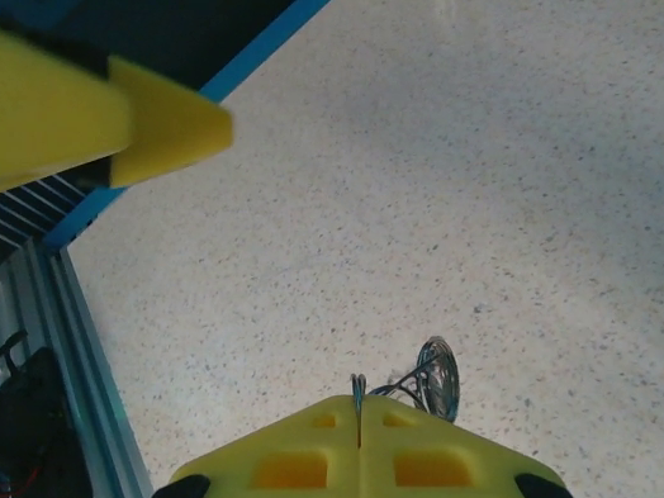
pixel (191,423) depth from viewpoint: 42 centimeters
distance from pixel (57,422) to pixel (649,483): 48 centimeters
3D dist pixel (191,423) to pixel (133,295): 18 centimeters
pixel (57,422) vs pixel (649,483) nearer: pixel (649,483)
